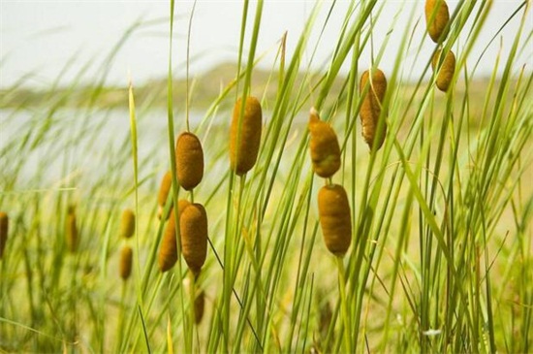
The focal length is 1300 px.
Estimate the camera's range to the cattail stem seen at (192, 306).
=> About 43.9 in from the camera.
